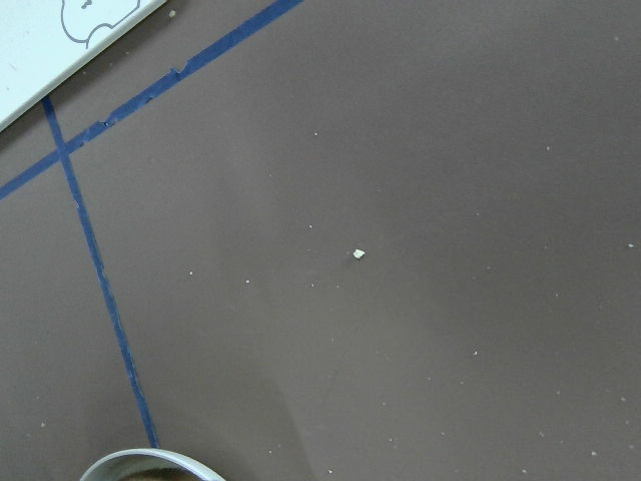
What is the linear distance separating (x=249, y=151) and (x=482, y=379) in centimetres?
19.6

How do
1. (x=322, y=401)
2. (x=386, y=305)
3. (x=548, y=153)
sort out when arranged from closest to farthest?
(x=548, y=153) → (x=386, y=305) → (x=322, y=401)

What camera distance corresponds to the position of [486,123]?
24.4 centimetres

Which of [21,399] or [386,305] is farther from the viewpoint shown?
[21,399]

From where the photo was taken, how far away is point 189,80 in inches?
12.53

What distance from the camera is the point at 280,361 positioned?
0.998ft

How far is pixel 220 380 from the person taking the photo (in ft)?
1.067

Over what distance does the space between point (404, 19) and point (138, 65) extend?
195 mm

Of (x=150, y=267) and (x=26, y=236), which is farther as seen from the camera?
(x=26, y=236)

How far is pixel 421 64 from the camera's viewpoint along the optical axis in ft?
0.837

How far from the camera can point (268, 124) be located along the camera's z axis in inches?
11.64

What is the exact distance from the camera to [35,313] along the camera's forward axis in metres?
0.402

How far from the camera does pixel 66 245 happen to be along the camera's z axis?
38.0 cm

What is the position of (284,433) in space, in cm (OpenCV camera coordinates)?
(-2.4, 12.9, 30.7)

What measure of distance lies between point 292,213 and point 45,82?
24.3 centimetres

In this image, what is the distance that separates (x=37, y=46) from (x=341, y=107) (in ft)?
0.893

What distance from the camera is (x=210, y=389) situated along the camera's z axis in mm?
330

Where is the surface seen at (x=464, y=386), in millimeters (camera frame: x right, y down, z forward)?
(79, 82, 258)

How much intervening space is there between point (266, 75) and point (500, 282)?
0.187m

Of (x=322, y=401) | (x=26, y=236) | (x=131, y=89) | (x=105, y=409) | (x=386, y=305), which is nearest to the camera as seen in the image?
(x=386, y=305)

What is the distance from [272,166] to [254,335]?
0.113 meters

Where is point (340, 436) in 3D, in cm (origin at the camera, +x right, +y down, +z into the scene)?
(1.1, 12.4, 29.1)

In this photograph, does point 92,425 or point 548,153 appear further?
point 92,425
